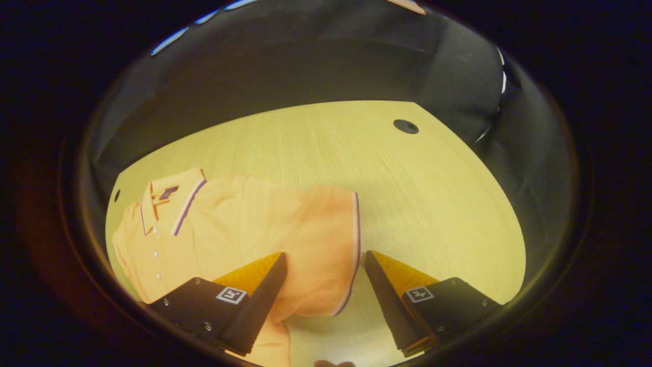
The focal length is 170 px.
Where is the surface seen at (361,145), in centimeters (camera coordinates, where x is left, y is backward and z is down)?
(-5.4, -24.3, -7.5)

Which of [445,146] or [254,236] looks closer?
[254,236]

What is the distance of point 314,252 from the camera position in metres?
0.142

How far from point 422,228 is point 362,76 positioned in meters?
0.376

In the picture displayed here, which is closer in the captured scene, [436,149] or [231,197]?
[231,197]

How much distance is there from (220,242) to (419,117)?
470 millimetres

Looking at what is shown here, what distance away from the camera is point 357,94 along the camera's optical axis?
351 mm

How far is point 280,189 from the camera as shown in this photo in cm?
19.2

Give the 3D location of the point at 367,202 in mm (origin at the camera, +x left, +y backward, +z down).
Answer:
(-45, -176, 18)

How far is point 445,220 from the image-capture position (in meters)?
0.153

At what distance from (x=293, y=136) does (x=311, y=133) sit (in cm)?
3.3

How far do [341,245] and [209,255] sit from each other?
0.146 meters

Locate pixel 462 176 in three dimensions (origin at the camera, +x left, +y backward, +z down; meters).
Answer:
(-0.221, -0.198, -0.021)

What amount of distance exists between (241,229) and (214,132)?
0.962 feet

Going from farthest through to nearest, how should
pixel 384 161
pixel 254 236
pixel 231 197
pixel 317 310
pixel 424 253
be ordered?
pixel 384 161
pixel 231 197
pixel 254 236
pixel 424 253
pixel 317 310

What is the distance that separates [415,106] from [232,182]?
1.637ft

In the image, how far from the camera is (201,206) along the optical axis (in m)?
0.172

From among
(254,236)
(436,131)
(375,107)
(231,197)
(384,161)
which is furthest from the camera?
(375,107)

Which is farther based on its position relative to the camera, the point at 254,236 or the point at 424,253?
the point at 254,236

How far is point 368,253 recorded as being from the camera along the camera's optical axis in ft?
0.446

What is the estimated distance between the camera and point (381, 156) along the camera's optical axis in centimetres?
22.6

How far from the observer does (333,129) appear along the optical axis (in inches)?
10.89

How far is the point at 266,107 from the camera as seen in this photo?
0.330m
